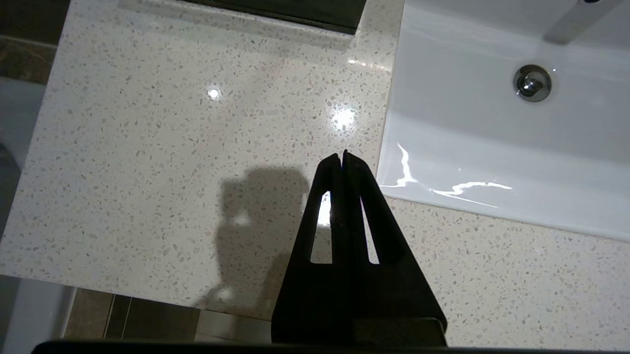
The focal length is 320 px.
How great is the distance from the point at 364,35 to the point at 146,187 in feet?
0.83

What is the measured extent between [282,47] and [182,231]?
0.20 metres

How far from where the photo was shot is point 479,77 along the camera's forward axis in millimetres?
479

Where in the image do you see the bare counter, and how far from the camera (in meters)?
(172, 148), 0.297 meters

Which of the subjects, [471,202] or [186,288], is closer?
[186,288]

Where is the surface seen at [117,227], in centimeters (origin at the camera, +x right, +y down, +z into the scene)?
(-17.8, 4.1, 28.9)

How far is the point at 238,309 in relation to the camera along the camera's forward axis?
0.946ft

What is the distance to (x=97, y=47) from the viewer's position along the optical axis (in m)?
0.30

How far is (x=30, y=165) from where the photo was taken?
0.951 ft

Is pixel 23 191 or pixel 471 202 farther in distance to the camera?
pixel 471 202

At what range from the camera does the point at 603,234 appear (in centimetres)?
44.3

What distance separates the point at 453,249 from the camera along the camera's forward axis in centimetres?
30.1

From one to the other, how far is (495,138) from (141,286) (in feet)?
1.59

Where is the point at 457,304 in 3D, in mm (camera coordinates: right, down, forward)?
(133, 113, 297)

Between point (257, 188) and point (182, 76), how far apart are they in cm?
12.8

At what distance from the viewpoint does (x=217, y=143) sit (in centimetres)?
30.0

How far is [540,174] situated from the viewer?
463 millimetres
